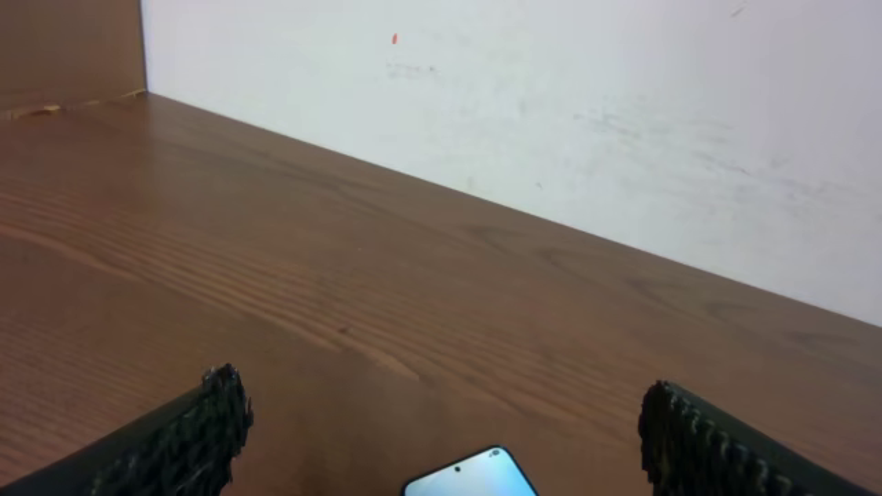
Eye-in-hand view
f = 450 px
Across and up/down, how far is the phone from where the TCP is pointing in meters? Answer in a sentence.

The sideways and vertical offset from the gripper's axis to the phone is 0.025 m right and 0.161 m down.

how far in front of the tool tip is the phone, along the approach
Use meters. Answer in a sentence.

The approach depth from the fingertips to the phone is about 0.105 m.

